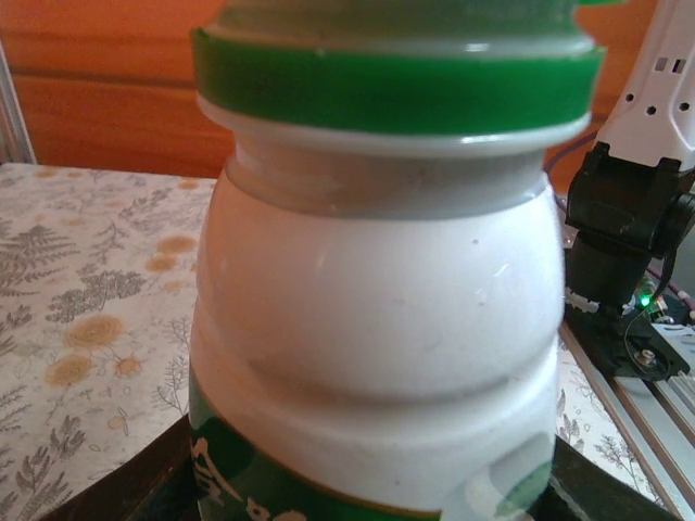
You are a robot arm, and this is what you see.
Does pixel (76, 60) sit beyond the 20 inches mark from the camera? Answer: yes
Which is nearer to the camera, would you say: pixel (14, 221) or pixel (153, 98)? Answer: pixel (14, 221)
How far does pixel (563, 198) sit from pixel (634, 225)? Roughly is fine. Answer: 16 inches
Please estimate how far pixel (153, 98) lies from pixel (14, 221). Roughly is fine. Answer: 10 inches
Determine whether pixel (634, 225) or pixel (37, 183) is closer to the camera. Answer: pixel (634, 225)
